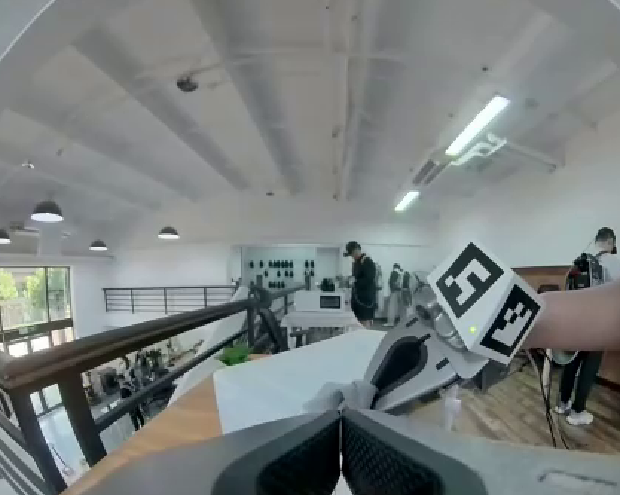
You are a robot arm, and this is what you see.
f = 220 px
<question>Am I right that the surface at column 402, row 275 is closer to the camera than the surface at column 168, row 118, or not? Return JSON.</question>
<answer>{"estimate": false}</answer>
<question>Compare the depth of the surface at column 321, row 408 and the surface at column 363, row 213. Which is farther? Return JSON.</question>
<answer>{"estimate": "surface at column 363, row 213"}</answer>
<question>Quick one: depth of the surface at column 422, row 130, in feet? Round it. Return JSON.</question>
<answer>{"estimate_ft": 10}</answer>
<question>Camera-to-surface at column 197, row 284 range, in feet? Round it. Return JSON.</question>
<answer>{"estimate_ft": 20}</answer>
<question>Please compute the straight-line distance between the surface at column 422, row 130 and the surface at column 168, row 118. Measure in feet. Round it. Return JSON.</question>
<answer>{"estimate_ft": 13}</answer>
